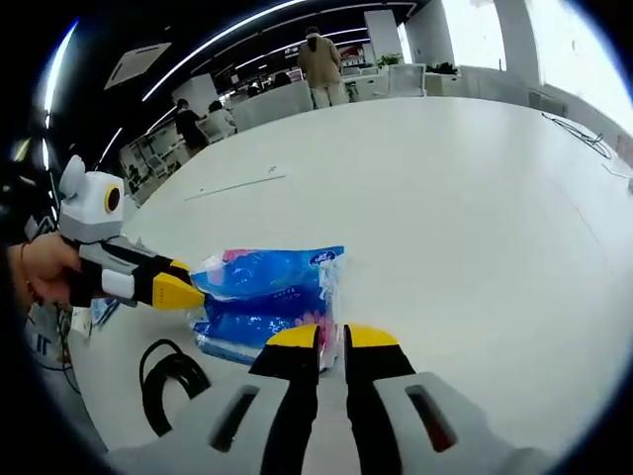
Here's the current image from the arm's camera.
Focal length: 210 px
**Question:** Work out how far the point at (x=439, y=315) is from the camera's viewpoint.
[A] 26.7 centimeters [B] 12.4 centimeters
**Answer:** [B] 12.4 centimeters

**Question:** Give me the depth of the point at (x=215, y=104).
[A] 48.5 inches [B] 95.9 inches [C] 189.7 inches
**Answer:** [B] 95.9 inches

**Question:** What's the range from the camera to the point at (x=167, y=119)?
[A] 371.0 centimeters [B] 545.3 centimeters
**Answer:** [A] 371.0 centimeters

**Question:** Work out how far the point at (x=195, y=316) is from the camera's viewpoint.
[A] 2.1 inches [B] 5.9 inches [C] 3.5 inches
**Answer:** [B] 5.9 inches

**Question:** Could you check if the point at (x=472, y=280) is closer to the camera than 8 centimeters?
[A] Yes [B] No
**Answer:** [B] No

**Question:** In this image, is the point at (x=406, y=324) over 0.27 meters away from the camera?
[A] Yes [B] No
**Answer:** [B] No

